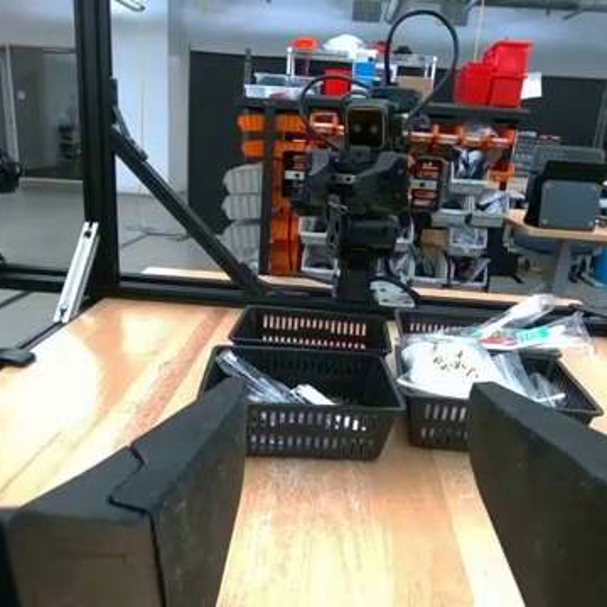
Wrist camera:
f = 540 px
Question: How long is a straight line from the fingertips to the tray at (314, 413)?
Answer: It measures 30 cm.

